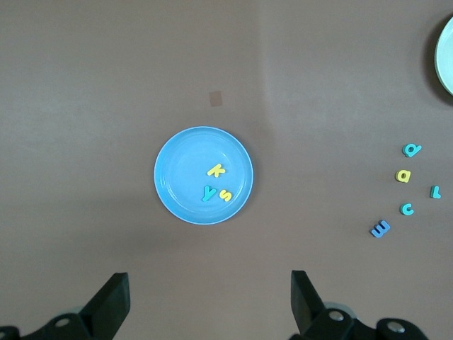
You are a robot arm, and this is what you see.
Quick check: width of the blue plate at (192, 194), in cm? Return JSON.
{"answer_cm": 19.7}
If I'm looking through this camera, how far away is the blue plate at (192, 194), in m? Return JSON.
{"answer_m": 0.570}
